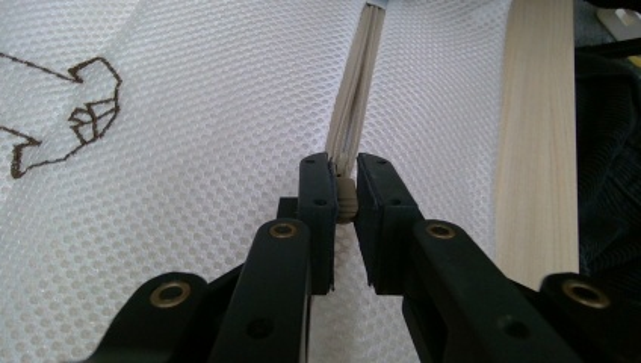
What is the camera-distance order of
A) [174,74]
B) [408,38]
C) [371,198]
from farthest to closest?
[408,38] → [174,74] → [371,198]

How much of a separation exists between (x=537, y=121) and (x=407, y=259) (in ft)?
0.496

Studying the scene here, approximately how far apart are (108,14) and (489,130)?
203 mm

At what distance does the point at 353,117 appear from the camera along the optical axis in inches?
6.33

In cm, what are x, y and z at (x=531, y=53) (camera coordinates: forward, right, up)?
(20.1, 13.0, 7.9)

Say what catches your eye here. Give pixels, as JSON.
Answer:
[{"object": "white mesh zippered bag", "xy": [189, 152]}]

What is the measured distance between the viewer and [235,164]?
0.144 meters

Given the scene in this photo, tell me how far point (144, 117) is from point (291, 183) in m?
0.071

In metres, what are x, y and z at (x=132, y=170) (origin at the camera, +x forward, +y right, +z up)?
(0.136, -0.079, 0.005)

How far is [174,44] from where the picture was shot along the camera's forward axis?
0.160m

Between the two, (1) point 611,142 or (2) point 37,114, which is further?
(1) point 611,142

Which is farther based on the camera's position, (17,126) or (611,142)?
(611,142)

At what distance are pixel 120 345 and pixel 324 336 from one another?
0.091 meters

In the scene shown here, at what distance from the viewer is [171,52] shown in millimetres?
158

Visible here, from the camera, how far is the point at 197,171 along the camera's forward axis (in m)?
0.140

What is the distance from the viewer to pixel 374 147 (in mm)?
158

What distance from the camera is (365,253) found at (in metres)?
0.092

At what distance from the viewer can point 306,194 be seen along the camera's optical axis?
8.7 centimetres
